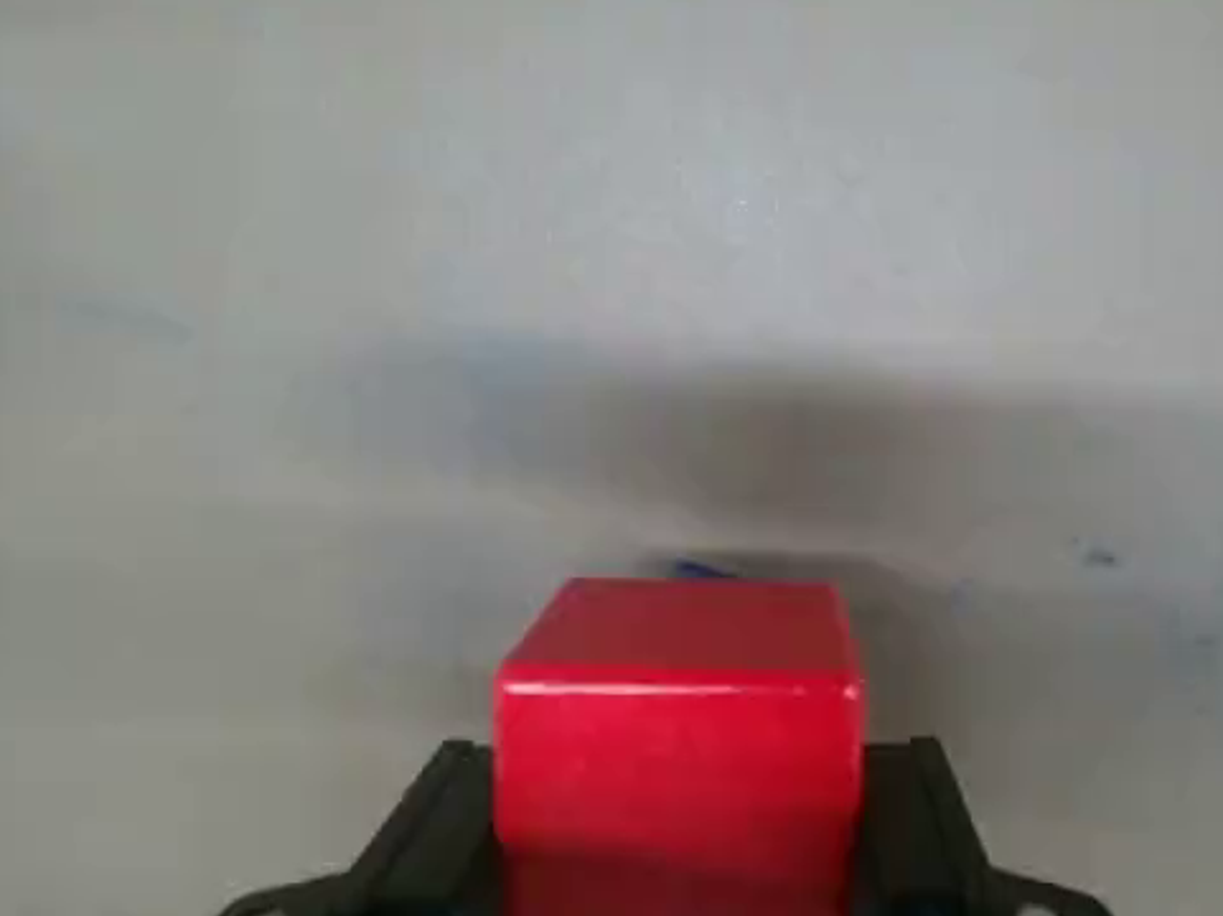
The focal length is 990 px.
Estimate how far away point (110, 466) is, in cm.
23.3
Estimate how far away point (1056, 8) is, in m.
0.21
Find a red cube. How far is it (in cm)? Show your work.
Position in the image: (677, 782)
Opposite edges: (492, 785), (861, 797)
Apparent span = √((861 − 492)² + (797 − 785)²) = 369 px
Real span ≈ 4.6 cm
Depth = focal length × real span ÷ apparent span = 990 × 4.6 ÷ 369 = 12.3 cm
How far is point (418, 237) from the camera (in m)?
0.22
